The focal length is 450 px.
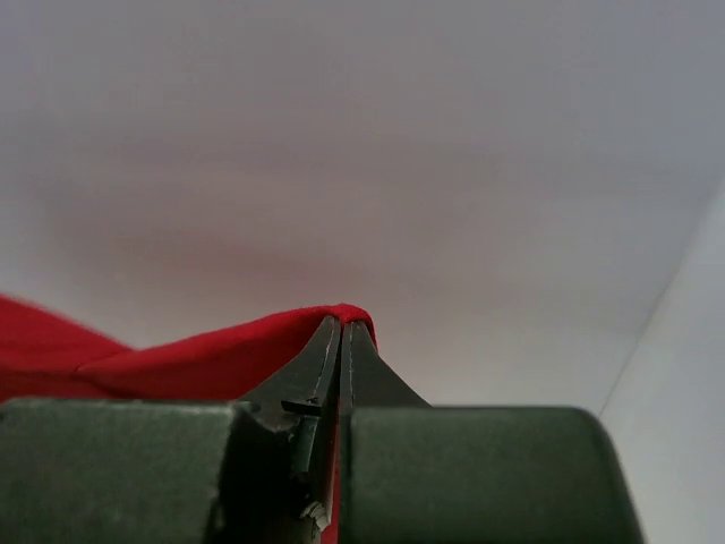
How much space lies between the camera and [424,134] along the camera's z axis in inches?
20.70

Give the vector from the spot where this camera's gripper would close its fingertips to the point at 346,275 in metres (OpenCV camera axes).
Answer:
(-0.019, -0.021, 0.518)

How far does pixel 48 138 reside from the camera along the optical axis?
0.607 meters

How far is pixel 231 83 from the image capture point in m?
0.528

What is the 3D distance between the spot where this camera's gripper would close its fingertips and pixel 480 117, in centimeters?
43.0

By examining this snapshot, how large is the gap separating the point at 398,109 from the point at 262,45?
0.556 ft

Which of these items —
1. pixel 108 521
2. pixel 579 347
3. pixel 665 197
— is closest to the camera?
pixel 108 521

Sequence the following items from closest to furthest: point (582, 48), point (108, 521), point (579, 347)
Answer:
1. point (108, 521)
2. point (582, 48)
3. point (579, 347)

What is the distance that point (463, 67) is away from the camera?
0.476m

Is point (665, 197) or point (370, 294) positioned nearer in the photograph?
point (665, 197)

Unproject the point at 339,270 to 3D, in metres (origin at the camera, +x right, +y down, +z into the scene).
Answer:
(-0.035, -0.013, 0.664)

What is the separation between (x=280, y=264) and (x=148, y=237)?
21.0 centimetres

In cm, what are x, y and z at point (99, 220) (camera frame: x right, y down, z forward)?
(-40.5, -9.0, 67.5)

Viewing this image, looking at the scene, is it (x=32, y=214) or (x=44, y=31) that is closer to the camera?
(x=44, y=31)

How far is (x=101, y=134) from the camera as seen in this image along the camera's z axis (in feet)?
1.946

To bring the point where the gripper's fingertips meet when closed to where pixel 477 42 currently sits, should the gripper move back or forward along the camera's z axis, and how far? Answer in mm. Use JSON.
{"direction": "forward", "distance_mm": 310}

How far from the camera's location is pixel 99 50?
0.530 m

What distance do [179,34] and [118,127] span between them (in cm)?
16.0

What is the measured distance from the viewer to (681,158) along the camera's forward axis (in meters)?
0.488

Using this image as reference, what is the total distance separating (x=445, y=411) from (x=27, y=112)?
0.756m

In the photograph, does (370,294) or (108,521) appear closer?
(108,521)

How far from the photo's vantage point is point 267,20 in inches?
18.98

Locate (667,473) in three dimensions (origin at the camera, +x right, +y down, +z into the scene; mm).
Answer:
(375, 239, 540)

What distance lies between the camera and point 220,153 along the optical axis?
1.918 feet

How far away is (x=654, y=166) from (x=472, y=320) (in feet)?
1.002

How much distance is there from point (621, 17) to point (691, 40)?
7.2 cm

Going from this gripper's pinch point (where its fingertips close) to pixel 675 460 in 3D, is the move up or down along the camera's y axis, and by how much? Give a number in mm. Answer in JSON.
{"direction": "down", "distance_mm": 202}
